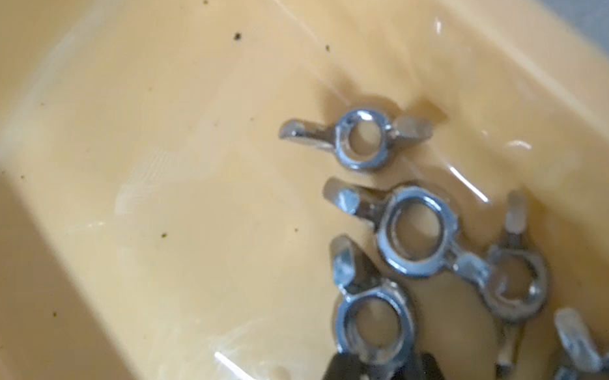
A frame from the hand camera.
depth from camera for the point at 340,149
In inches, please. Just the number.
4.3
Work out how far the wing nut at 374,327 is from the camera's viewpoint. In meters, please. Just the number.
0.101
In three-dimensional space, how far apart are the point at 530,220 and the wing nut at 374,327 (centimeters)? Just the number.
4.2
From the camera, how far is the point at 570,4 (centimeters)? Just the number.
9.5
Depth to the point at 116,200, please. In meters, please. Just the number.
0.142
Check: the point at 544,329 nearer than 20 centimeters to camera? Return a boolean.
True
